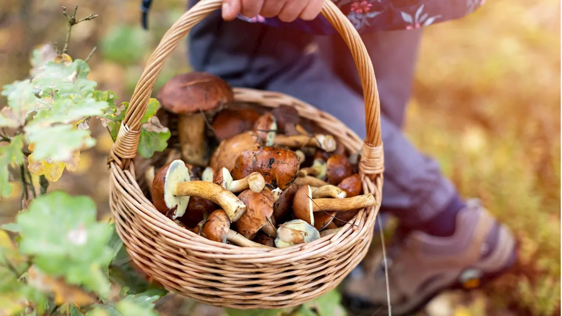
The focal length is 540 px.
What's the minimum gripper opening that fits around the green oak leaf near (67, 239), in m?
0.055 meters.
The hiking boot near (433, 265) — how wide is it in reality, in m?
0.095 meters.
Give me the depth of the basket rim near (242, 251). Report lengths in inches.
18.8 inches.
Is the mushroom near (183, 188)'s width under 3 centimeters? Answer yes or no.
No.
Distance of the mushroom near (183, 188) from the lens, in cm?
52.3 centimeters.
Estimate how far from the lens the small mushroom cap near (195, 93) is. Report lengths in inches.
23.5 inches.
